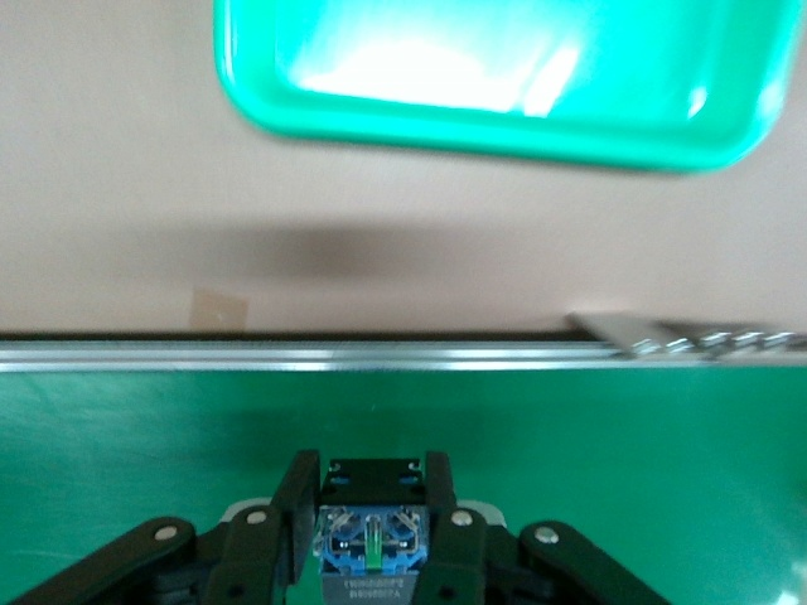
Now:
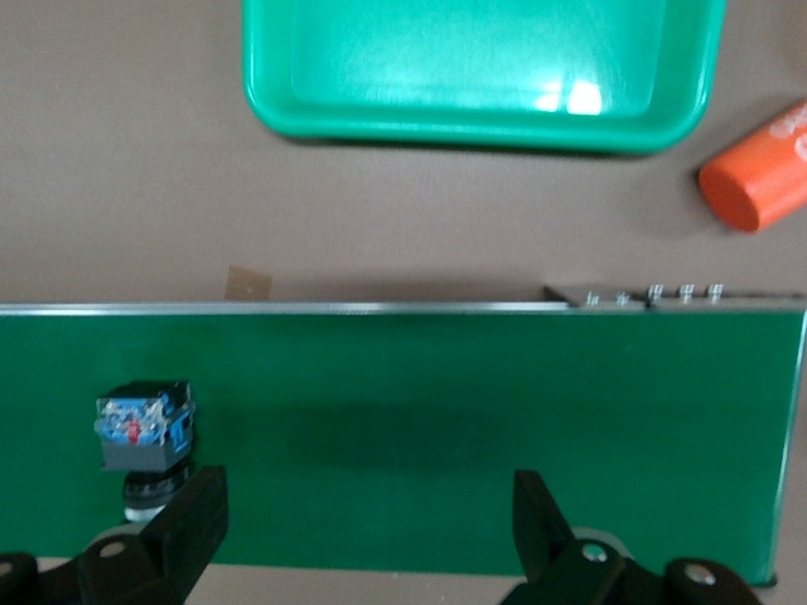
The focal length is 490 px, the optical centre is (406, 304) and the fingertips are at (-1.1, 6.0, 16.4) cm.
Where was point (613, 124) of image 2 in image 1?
[662, 137]
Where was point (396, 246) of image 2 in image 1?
[401, 267]
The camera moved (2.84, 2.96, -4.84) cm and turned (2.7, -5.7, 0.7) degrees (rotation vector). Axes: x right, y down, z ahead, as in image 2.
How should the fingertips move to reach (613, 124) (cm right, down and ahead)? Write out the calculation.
Match in image 1: (662, 137)
Lens distortion: small
Corrected for the turn = (662, 137) rotated by (-2.7, 5.7, -0.7) degrees = (721, 150)
Disparity in x = 721 - 613 = 108 px
Pixels from centre = 721 - 406 = 315 px
Depth = (focal length * move right - pixels from centre * move ahead) / disparity = (490 * 2.84 - 315 * (-4.84)) / 108 = (1391.6 - (-1524.6)) / 108 = 2916.2 / 108 = 27.0 cm
Right of the camera ~ 11.5 cm
Down from the camera ~ -10.0 cm
Offset = (right, down, depth) - fingertips = (11.5, -10.0, 27.0) - (-1.1, 6.0, 16.4) = (12.6, -16.0, 10.6) cm
Between the fingers? no
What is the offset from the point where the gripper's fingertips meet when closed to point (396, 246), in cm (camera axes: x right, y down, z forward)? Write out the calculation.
Match in image 1: (401, 267)
Lens distortion: small
Corrected for the turn = (401, 267) rotated by (-2.7, 5.7, -0.7) degrees = (450, 290)
Disparity in x = 450 - 396 = 54 px
Pixels from centre = 450 - 406 = 44 px
Depth = (focal length * move right - pixels from centre * move ahead) / disparity = (490 * 2.84 - 44 * (-4.84)) / 54 = (1391.6 - (-212.96)) / 54 = 1604.56 / 54 = 29.7 cm
Right of the camera = (x - centre x) * depth / focal length = (396 - 406) * 29.7 / 490 = -0.6 cm
Down from the camera = (y - centre y) * depth / focal length = (246 - 304) * 29.7 / 490 = -3.5 cm
Offset = (right, down, depth) - fingertips = (-0.6, -3.5, 29.7) - (-1.1, 6.0, 16.4) = (0.5, -9.5, 13.3) cm
Between the fingers? no
